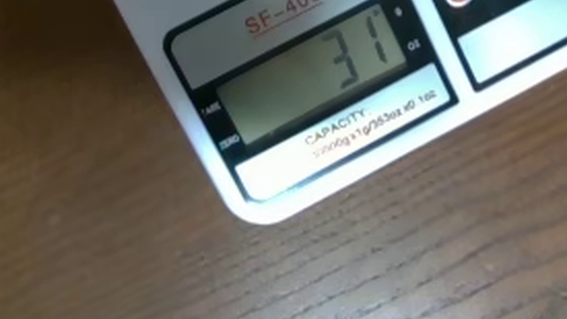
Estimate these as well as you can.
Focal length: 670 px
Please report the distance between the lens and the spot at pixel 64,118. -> around 203 millimeters
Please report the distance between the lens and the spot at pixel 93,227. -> around 206 millimeters
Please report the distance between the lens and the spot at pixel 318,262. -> around 210 millimeters
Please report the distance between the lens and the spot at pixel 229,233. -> around 208 millimeters
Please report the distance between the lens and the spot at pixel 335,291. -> around 211 millimeters
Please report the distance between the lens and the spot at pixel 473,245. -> around 213 millimeters
